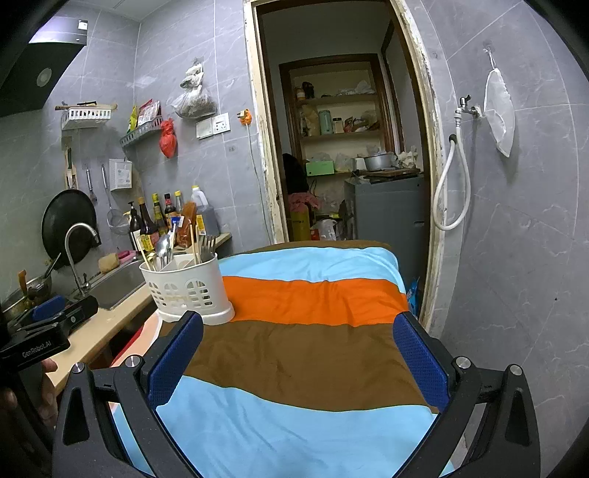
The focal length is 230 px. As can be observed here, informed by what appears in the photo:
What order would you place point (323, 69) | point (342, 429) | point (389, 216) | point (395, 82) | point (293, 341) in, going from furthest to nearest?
1. point (323, 69)
2. point (395, 82)
3. point (389, 216)
4. point (293, 341)
5. point (342, 429)

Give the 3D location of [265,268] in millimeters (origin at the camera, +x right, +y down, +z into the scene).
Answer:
(-80, 53, 587)

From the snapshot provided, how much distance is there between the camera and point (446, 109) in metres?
0.648

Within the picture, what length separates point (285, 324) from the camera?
0.383 m

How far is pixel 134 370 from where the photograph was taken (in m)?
0.058

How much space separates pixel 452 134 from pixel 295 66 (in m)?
1.754

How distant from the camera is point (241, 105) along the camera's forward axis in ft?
2.674

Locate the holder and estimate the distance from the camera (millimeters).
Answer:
[187,289], 376 millimeters

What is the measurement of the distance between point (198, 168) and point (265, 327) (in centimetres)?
87.2

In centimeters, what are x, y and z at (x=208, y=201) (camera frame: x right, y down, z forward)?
(-41.5, -22.0, 100.3)

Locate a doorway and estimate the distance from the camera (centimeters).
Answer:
(342, 146), 204.6 centimeters

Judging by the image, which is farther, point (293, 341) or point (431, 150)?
point (431, 150)

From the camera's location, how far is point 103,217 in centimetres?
78.8

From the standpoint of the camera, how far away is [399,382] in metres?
0.226

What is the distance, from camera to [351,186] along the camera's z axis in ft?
4.248

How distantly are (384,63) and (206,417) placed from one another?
8.027 feet

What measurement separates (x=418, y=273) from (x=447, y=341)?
525mm

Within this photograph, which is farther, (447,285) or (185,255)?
(447,285)

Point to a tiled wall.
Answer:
[515,238]

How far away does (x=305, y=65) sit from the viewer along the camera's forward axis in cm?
165.7
